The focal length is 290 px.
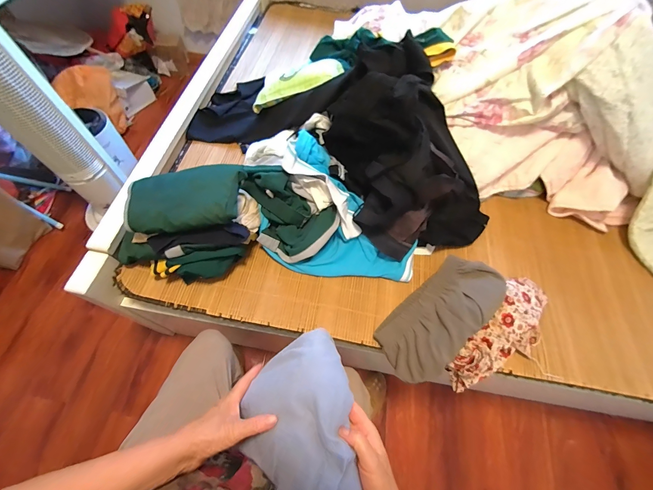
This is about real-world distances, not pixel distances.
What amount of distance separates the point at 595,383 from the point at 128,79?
201.2 cm

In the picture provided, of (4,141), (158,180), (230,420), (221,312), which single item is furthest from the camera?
(4,141)

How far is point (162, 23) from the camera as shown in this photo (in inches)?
53.93

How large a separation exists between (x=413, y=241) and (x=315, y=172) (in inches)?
11.78

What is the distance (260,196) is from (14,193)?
3.543 ft

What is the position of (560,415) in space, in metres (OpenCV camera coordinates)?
(0.823, 0.601, 1.006)

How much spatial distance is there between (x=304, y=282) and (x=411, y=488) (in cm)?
72.4

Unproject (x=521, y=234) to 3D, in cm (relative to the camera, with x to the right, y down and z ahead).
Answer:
(56.6, -3.2, 82.8)

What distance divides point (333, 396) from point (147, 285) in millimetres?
522

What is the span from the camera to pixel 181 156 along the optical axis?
856mm

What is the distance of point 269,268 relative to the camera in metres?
0.713

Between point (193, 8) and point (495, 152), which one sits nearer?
point (495, 152)

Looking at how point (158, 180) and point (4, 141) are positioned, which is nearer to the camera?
point (158, 180)

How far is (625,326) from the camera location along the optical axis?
71.9 centimetres

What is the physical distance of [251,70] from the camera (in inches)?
42.63

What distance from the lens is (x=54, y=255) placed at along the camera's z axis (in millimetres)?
1127

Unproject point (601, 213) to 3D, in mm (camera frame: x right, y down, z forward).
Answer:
(780, -90, 811)

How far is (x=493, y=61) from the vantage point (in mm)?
712

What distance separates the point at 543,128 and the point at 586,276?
1.361ft

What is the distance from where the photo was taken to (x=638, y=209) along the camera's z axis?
770 mm

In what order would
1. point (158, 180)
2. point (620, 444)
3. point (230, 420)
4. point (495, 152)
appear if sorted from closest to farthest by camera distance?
point (230, 420)
point (158, 180)
point (495, 152)
point (620, 444)

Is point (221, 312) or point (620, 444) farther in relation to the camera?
point (620, 444)

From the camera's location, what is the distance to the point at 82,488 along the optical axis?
306 millimetres
